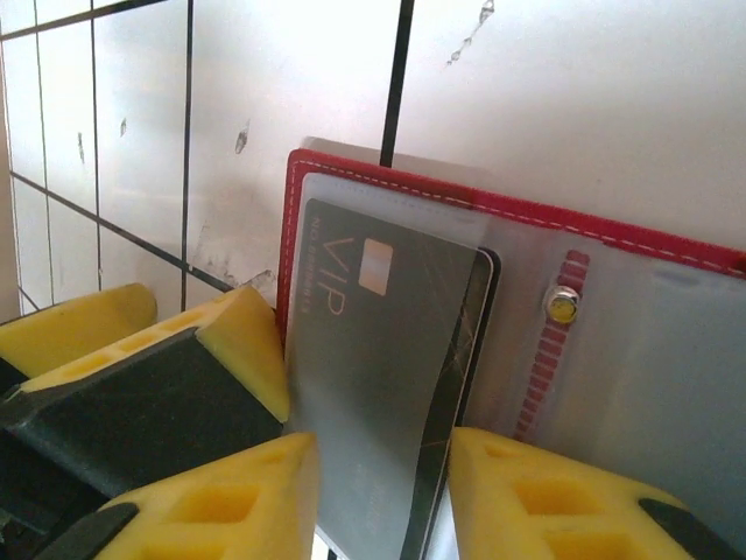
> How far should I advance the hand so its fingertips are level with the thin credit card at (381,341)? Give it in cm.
It's 2.2 centimetres.
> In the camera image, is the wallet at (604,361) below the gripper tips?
No.
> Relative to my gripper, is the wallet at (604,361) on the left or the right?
Should be right.
